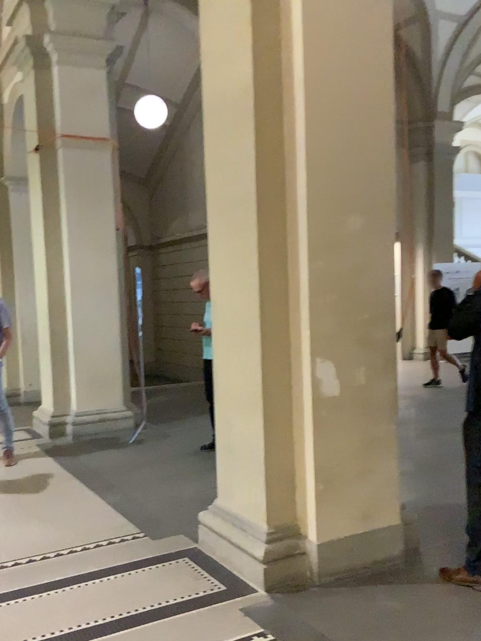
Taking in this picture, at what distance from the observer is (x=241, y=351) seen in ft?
11.7

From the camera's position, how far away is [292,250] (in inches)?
136

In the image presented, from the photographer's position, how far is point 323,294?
3423 millimetres

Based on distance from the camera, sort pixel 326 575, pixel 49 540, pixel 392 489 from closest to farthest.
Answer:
pixel 326 575
pixel 392 489
pixel 49 540

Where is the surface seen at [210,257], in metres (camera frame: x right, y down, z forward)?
(-0.17, -0.36, 3.82)

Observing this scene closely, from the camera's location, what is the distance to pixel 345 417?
3483 millimetres

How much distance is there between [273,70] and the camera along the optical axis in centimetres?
338

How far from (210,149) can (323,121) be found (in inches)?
26.8

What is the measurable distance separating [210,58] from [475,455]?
251 cm

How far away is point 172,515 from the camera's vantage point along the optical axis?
448cm

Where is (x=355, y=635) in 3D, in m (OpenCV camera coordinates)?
(0.50, 1.36, 2.88)

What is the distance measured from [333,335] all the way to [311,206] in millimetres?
661

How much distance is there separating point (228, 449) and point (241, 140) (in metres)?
1.65

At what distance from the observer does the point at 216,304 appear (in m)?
3.73

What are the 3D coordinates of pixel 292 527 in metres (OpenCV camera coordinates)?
(0.27, 1.10, 3.54)

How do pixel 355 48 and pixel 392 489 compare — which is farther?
pixel 392 489

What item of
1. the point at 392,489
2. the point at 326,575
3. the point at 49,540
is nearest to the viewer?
the point at 326,575

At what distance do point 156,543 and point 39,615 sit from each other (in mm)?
985

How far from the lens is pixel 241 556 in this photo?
3.57 meters

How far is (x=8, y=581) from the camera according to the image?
3.48 m

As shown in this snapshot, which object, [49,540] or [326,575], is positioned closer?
[326,575]

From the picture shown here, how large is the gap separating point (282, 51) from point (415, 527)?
2814 millimetres
